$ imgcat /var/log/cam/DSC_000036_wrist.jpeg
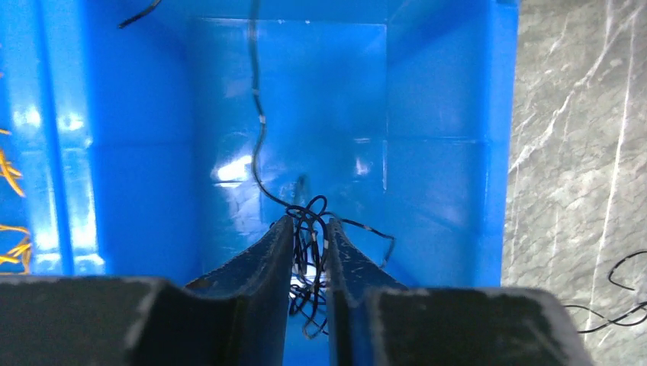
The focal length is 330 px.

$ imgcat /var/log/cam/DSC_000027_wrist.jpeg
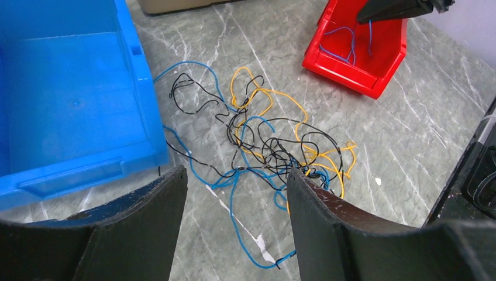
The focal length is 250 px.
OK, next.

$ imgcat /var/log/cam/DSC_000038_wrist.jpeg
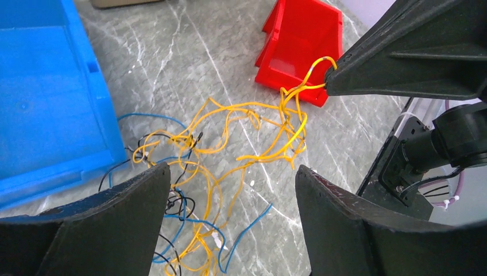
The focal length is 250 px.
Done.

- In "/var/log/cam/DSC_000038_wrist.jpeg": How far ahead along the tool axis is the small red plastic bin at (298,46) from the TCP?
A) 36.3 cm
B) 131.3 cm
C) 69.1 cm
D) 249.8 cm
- A
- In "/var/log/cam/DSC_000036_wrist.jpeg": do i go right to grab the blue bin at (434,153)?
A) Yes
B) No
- A
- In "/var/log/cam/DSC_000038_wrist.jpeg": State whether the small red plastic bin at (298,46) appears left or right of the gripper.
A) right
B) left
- A
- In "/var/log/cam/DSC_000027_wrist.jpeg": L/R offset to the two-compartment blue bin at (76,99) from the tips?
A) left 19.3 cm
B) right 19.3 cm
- A
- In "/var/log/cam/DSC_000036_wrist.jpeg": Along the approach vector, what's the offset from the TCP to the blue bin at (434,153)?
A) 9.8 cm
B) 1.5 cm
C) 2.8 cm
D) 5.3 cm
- C
